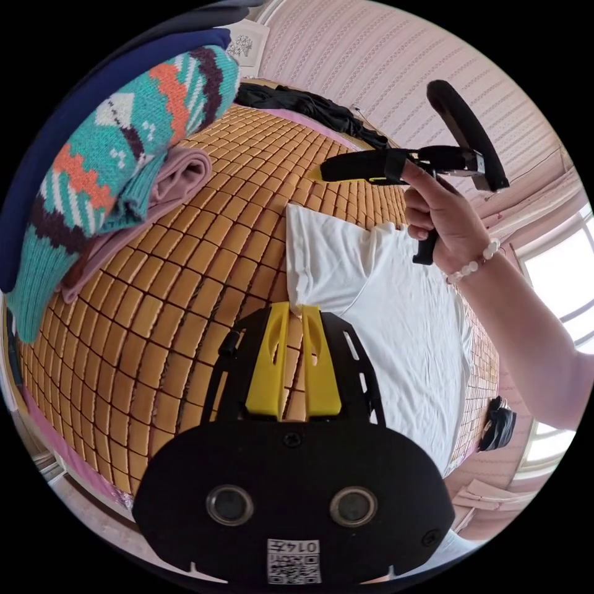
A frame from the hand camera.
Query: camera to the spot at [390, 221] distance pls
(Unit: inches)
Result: Looks like 14.3 inches.
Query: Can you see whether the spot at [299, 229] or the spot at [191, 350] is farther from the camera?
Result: The spot at [299, 229] is farther.
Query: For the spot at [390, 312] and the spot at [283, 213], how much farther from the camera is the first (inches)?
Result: 1.4 inches.
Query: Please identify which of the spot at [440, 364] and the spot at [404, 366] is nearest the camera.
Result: Closer: the spot at [404, 366]
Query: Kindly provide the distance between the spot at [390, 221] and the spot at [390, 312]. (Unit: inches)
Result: Roughly 9.6 inches.
